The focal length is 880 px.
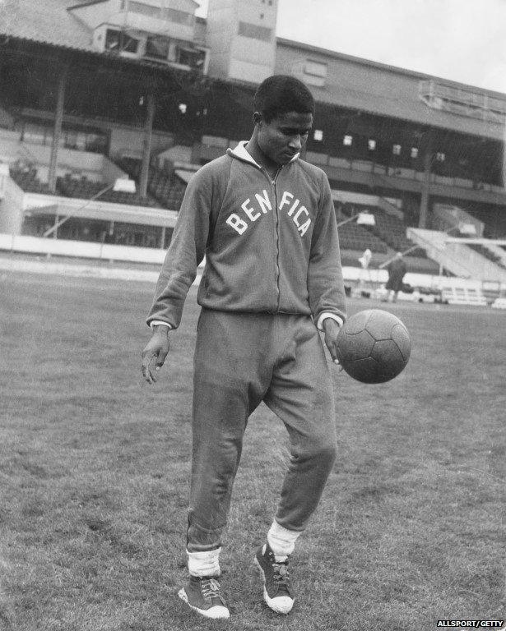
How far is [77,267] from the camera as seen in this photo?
27.4 meters

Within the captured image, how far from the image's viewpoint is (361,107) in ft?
137

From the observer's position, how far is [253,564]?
12.6ft

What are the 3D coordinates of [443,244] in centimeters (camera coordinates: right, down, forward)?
(912, -341, 4241)

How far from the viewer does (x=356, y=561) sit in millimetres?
3902

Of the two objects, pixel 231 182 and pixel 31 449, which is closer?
pixel 231 182

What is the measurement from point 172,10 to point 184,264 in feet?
112

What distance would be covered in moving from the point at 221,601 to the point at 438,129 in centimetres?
4210

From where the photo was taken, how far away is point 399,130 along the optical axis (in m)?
42.9

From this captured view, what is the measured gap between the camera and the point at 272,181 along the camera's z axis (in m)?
3.42

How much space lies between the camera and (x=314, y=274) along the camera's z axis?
3588 millimetres

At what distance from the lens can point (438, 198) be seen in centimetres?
4831

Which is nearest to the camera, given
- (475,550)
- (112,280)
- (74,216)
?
(475,550)

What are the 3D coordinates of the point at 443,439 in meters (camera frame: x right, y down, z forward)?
(1.44, 0.94, 6.68)

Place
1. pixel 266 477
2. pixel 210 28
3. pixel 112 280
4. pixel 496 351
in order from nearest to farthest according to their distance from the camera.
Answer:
pixel 266 477
pixel 496 351
pixel 112 280
pixel 210 28

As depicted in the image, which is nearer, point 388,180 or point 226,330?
point 226,330

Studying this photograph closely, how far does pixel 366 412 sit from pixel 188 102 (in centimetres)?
3274

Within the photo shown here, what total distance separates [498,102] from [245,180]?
45819 mm

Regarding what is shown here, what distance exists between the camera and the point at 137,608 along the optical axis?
327 cm

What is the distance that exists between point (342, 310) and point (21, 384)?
5060mm

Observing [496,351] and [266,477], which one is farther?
[496,351]

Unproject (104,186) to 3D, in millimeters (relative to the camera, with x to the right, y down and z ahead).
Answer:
(-6196, -5391, 36781)

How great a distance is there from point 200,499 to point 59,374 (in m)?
5.61
